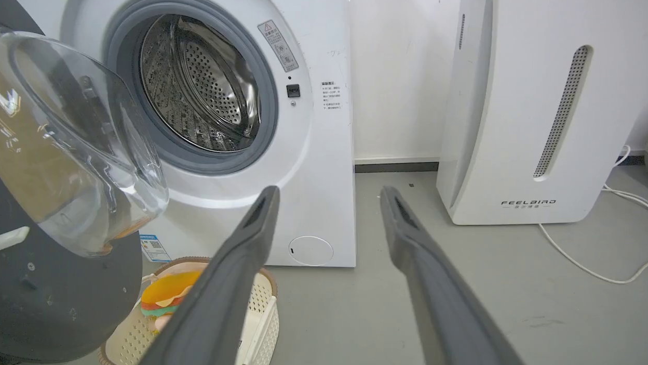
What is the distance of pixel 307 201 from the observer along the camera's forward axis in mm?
558

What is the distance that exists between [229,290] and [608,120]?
2.683 feet

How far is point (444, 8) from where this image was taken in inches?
29.43

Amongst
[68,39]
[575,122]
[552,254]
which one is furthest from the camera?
[552,254]

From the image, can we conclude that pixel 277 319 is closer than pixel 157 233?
Yes

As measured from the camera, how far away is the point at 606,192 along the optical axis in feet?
2.678

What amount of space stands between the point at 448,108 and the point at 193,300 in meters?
0.837

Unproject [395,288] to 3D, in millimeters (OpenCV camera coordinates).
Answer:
(179, 264, 638)

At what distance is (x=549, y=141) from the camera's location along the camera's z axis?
1.912 feet

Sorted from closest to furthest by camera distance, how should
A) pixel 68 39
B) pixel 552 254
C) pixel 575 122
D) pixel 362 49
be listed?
pixel 68 39 < pixel 575 122 < pixel 552 254 < pixel 362 49

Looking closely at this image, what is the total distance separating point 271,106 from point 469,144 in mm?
513

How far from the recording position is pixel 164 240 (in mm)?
689

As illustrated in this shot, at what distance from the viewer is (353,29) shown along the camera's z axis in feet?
2.644

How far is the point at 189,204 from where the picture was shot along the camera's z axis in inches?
23.66

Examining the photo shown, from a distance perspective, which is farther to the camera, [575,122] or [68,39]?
[575,122]

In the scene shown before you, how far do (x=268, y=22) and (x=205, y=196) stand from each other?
40.1 centimetres

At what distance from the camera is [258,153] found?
52.3 cm

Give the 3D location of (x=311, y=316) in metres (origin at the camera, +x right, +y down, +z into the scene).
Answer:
(-0.029, 0.315, 0.604)

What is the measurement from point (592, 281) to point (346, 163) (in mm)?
664

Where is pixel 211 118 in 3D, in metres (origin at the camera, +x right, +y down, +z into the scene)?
(-0.382, -0.219, 0.861)

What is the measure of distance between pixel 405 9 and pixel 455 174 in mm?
525

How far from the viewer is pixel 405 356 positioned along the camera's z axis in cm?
51.0

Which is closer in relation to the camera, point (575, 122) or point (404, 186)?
point (575, 122)
